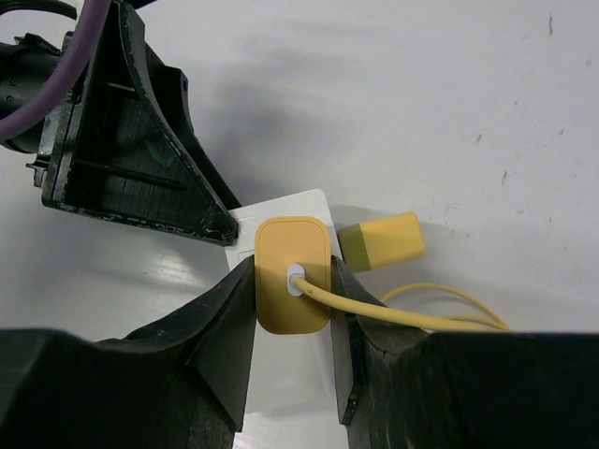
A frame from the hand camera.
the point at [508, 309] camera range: 24.2 cm
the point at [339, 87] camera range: 32.0 cm
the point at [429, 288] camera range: 25.1 cm
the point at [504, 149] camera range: 28.3 cm
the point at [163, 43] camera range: 36.2 cm
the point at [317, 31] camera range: 34.6 cm
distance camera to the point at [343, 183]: 28.6 cm
